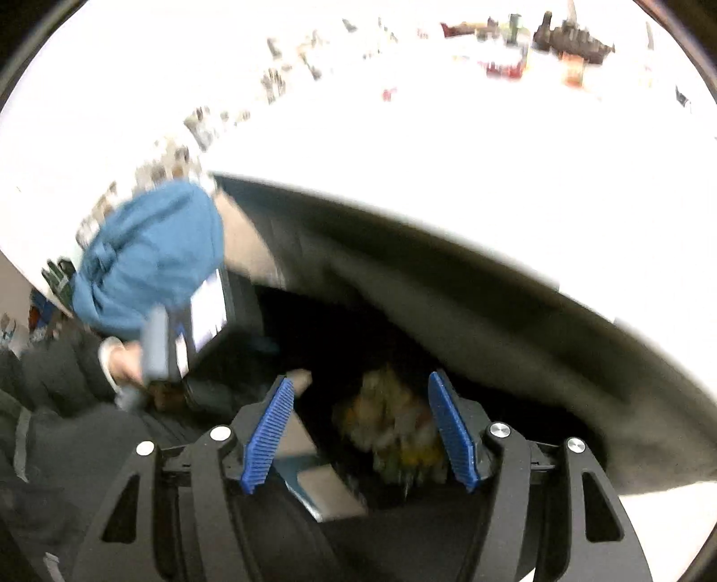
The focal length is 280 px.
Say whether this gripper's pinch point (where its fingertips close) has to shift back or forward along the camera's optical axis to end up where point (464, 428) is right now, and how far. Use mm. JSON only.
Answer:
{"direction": "back", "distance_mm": 52}

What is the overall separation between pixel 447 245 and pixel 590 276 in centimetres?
6.9

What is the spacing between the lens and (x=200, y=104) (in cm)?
89.9

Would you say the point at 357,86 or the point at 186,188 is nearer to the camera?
the point at 357,86

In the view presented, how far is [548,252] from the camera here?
100 millimetres

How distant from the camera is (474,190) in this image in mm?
131

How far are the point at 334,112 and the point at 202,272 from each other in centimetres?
62.4

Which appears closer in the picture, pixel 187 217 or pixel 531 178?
pixel 531 178

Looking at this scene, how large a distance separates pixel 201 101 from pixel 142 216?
0.744 m

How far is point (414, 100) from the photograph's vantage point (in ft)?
0.748

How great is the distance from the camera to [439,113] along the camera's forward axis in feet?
0.646

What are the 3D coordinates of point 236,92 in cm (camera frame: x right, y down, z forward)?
(-65.0, -112.6, 97.8)

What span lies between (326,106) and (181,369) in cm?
35.2

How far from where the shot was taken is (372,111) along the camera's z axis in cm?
23.6

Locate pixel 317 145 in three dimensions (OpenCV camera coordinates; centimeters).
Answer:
(-4.1, -15.2, 21.9)

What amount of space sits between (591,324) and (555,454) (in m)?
0.056

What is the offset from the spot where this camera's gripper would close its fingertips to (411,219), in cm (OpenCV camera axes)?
(2.3, -8.2, 0.2)

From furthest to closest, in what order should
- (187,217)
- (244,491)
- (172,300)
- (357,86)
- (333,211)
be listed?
(187,217)
(172,300)
(357,86)
(333,211)
(244,491)

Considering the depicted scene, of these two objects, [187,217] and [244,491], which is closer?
[244,491]

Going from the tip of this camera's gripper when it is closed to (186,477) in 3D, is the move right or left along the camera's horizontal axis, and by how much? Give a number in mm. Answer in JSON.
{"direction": "left", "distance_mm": 54}

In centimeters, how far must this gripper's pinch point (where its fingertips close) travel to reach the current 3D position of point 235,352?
11.9

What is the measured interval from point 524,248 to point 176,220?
0.986 meters

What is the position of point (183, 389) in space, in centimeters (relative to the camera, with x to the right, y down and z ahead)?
(-13.8, 6.0, 17.6)

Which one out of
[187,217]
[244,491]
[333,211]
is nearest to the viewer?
[244,491]

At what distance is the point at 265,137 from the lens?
295 millimetres

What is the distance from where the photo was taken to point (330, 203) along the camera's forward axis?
16.7 centimetres

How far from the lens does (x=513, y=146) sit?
14.5 centimetres
